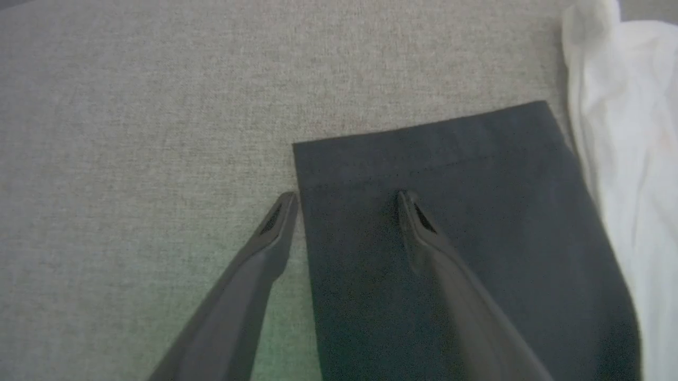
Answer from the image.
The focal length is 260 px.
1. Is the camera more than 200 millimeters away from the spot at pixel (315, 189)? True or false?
False
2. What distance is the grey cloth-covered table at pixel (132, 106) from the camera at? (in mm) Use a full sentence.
From the lens, the grey cloth-covered table at pixel (132, 106) is about 128 millimeters away.
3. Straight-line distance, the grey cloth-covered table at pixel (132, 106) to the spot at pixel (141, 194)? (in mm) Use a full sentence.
The 3D distance between the grey cloth-covered table at pixel (132, 106) and the spot at pixel (141, 194) comes to 47 millimeters.
